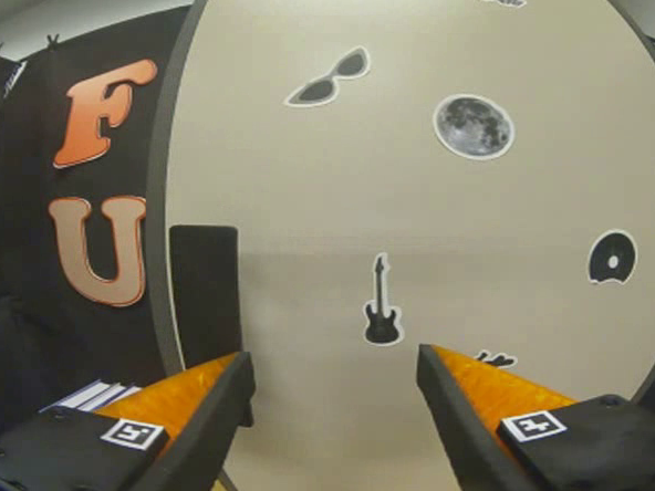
Question: What is the distance between point <43, 320> and point <160, 422>, measured point to point, in inches? Roughly is fine.
Answer: 35 inches

Question: Can you tell how far point <160, 422> is from the camera, in inches? Roughly is fine.
Answer: 4 inches

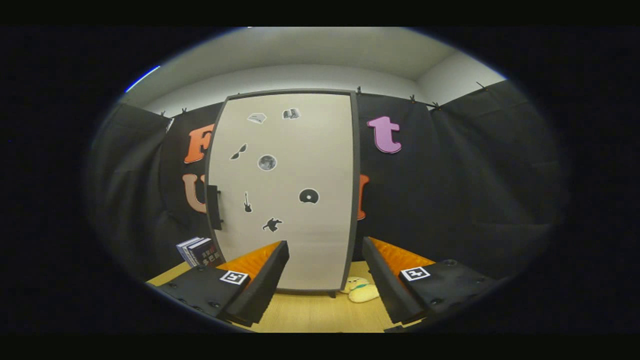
Question: What is the distance between point <208, 172> and the cabinet at <285, 190>, measured point to point, in inches? Roughly is fine.
Answer: 8 inches

Question: Can you tell how far the cabinet at <285, 190> is from the camera, in inches? Roughly is fine.
Answer: 14 inches

